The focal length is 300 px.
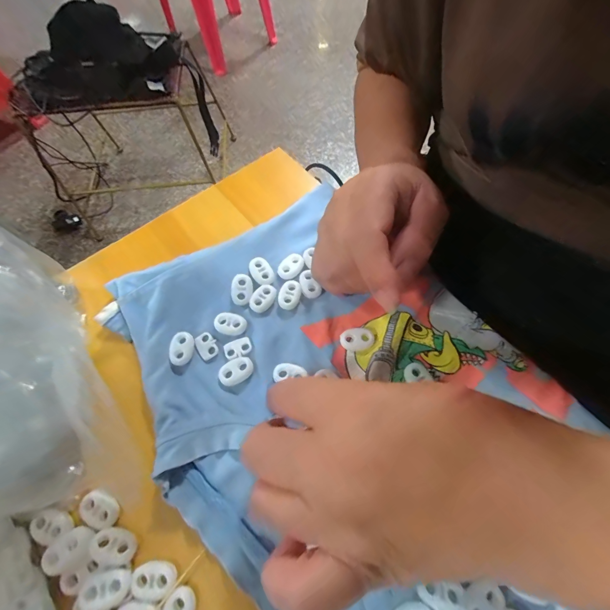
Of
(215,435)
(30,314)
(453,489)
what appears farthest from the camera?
(215,435)

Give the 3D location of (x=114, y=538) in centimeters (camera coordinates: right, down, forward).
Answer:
(-10.1, 12.3, 16.0)

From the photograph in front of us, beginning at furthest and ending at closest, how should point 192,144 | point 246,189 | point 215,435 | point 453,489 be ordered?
point 192,144 → point 246,189 → point 215,435 → point 453,489

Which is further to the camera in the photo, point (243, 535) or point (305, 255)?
point (305, 255)

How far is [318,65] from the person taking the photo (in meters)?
1.30

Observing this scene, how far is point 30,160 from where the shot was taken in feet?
3.68

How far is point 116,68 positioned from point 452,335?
88.2cm

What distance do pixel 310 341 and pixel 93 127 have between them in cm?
137.7

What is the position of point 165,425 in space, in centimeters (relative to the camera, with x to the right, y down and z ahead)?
(-8.1, 7.0, 17.6)

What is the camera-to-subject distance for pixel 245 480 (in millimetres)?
172

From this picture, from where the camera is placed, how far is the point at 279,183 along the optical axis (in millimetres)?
314

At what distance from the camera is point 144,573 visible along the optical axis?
0.505 feet

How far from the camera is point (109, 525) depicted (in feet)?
0.54

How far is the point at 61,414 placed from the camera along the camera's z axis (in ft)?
0.54

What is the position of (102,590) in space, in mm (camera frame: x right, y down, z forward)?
(-99, 139, 147)

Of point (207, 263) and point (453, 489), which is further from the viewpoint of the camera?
point (207, 263)

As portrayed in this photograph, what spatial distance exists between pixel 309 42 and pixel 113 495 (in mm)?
1743

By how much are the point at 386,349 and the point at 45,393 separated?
0.634 ft

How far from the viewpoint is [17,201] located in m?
1.04

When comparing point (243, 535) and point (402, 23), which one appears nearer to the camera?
point (243, 535)

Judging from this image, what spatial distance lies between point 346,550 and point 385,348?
0.373 feet

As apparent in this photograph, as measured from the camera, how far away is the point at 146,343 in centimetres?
19.8

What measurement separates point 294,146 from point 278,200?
2.806ft
